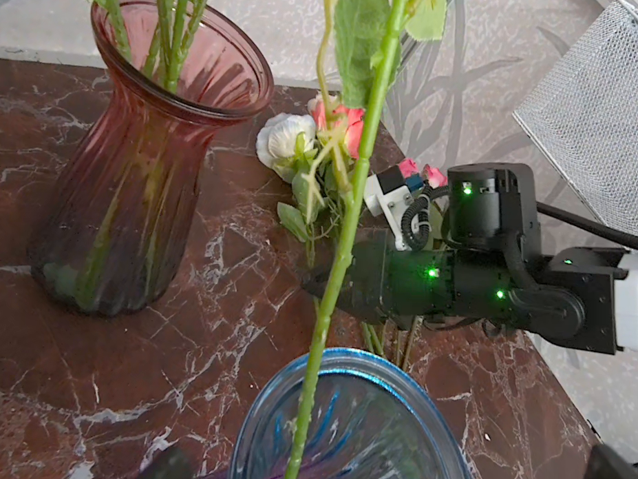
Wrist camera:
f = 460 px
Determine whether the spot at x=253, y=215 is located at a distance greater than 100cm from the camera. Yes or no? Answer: No
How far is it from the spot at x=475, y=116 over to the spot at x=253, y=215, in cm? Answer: 44.0
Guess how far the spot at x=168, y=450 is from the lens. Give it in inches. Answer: 3.9
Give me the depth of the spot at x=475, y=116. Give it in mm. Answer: 751
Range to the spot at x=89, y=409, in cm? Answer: 35.5
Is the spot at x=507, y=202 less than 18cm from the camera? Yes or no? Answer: No
